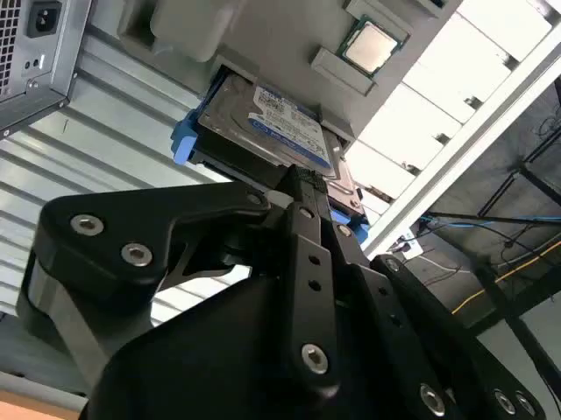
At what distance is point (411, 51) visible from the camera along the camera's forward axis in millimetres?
279

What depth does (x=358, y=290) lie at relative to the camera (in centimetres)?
9.4

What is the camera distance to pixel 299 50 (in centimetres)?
28.0

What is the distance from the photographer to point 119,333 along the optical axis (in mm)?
66

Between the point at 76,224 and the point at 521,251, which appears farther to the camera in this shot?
the point at 521,251

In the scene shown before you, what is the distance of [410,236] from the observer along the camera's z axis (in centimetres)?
137.8

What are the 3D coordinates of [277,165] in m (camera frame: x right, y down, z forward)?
(-0.001, -0.022, 0.183)

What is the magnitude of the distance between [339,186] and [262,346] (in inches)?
5.73

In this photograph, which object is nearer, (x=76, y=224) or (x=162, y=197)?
(x=76, y=224)

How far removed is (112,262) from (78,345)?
0.056 feet

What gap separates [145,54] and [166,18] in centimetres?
16.1

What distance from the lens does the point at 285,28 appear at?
272 mm

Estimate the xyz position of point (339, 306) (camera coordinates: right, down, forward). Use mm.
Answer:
(16, 26, 93)

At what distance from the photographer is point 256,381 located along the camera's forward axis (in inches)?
2.47

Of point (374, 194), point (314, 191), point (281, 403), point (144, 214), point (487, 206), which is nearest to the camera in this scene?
point (281, 403)

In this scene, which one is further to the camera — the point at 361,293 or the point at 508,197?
the point at 508,197

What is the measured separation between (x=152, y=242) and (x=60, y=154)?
1.106 feet

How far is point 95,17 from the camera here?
0.280m

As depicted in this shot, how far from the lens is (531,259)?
143.5cm

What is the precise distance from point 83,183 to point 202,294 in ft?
0.643

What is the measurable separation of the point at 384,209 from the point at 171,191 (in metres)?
0.313

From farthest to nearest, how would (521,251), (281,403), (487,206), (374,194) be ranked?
(521,251), (487,206), (374,194), (281,403)

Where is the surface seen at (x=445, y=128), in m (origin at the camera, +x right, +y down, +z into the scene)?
(0.157, -0.076, 0.325)
